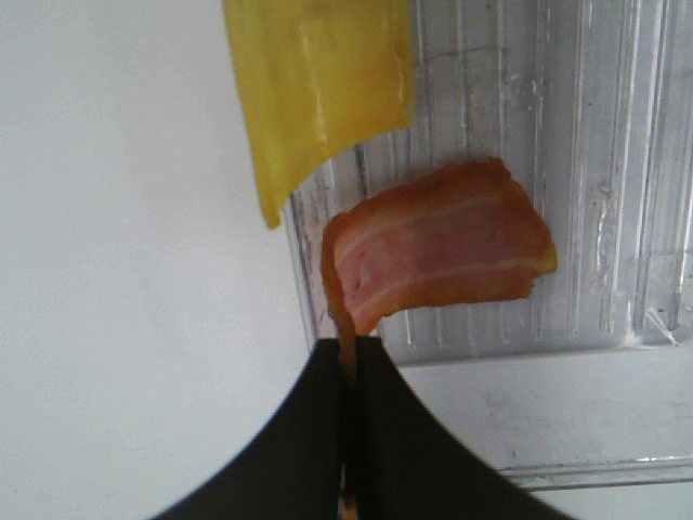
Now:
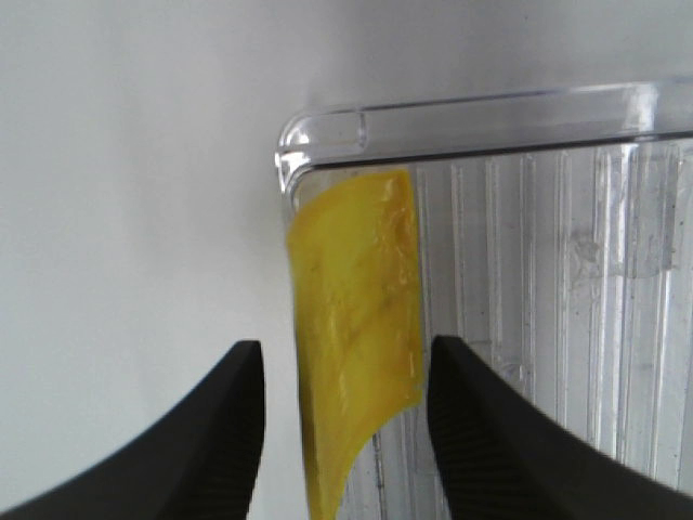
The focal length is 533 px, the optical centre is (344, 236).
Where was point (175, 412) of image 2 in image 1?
on the gripper
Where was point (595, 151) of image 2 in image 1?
out of view
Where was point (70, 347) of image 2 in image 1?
out of view
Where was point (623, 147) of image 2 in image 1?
out of view
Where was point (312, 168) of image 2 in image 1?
out of view
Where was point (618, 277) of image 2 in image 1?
out of view
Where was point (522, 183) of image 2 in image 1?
out of view
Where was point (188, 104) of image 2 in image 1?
out of view
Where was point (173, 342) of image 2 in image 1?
[115, 64]
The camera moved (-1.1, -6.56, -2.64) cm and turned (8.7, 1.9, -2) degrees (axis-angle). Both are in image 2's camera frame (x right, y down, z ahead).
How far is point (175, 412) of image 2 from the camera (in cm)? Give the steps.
Match in image 1: it moves with the camera, so can't triangulate
Depth ~ 8.6 cm
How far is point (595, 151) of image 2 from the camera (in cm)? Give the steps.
Match in image 1: out of view, so can't triangulate
Depth ~ 17.0 cm
